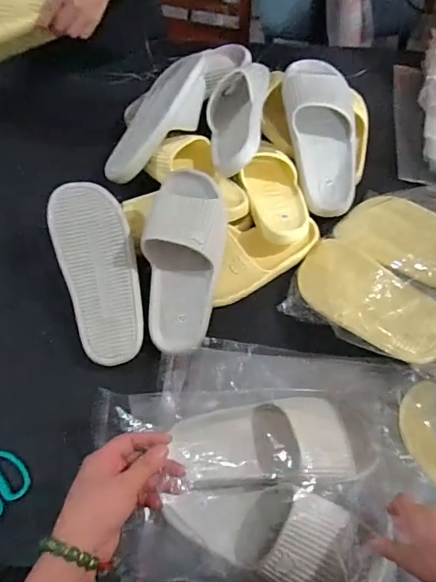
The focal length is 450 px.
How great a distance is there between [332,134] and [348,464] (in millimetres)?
520

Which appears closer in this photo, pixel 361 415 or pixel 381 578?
pixel 381 578

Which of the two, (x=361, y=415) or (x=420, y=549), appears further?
(x=361, y=415)

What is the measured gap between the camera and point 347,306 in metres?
0.606

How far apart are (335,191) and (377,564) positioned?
540 millimetres

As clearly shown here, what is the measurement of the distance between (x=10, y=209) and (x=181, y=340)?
1.580ft

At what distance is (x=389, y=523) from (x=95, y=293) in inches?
19.70

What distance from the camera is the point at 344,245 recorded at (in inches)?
25.93

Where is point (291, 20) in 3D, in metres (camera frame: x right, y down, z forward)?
(0.229, -0.840, 1.416)

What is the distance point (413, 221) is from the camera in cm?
61.3

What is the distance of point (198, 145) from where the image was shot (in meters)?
0.759

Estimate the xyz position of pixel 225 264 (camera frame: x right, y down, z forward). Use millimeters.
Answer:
(11, -38, 664)

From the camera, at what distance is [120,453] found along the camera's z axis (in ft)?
1.422

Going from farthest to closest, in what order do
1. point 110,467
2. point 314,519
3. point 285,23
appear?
point 285,23 > point 314,519 > point 110,467

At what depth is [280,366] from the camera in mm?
627

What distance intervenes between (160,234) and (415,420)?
1.373 ft

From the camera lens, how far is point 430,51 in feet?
2.753

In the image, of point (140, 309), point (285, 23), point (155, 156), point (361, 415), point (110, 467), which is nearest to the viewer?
point (110, 467)

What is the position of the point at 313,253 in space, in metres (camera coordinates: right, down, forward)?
(0.150, -0.059, 0.698)

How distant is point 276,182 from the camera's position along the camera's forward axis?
0.760 metres

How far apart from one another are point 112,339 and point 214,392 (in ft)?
0.554

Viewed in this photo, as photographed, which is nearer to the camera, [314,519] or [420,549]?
[420,549]

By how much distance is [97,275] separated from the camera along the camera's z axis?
0.667m
